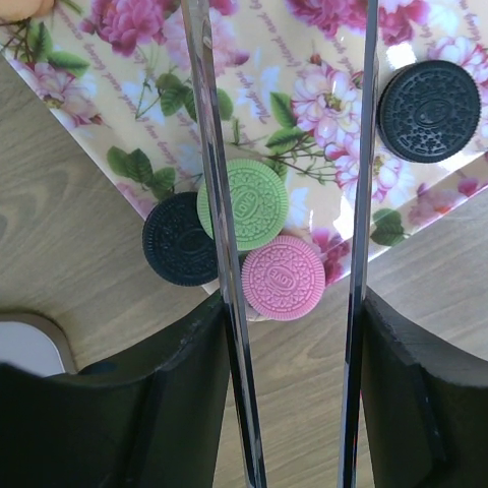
Sweeping your gaze from the left side of the picture, which of the black cookie located at (x=429, y=106) or the pink cookie located at (x=282, y=271) would you notice earlier?
the pink cookie
If a scanner moves across this frame right to left, which of the pink cookie located at (x=282, y=271) or the black cookie located at (x=429, y=106) gets scanned earlier?
the black cookie
